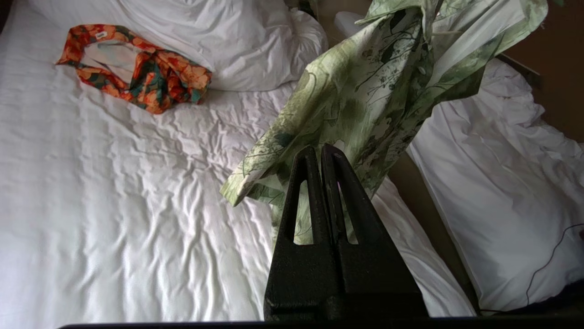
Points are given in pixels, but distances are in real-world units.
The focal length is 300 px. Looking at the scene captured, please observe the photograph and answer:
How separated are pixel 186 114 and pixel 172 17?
31.7cm

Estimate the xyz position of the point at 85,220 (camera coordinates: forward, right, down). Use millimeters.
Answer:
(651, -457, 113)

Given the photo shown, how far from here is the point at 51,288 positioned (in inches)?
21.70

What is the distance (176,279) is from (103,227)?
20.3 centimetres

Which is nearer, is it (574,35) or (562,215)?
(562,215)

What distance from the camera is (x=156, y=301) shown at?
596mm

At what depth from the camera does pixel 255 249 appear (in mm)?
743

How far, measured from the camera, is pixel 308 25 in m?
1.424

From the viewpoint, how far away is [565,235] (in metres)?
1.142

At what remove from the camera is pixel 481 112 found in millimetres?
1609

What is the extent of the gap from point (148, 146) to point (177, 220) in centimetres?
25.1

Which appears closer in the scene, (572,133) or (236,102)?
(236,102)

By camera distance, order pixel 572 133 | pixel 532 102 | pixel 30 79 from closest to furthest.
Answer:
pixel 30 79, pixel 532 102, pixel 572 133

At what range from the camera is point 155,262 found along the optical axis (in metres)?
0.645

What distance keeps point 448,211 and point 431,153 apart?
0.969 ft

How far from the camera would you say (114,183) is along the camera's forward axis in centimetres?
73.0

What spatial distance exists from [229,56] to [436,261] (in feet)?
3.144

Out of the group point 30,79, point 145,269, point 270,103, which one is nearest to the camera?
point 145,269

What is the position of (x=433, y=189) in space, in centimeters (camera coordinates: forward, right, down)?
(148.0, 71.9, 10.1)

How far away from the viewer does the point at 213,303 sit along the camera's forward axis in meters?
0.629

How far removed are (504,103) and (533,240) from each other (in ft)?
2.644

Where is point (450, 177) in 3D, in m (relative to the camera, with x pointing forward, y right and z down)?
(1.392, 0.760, 0.037)

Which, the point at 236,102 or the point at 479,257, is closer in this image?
the point at 236,102
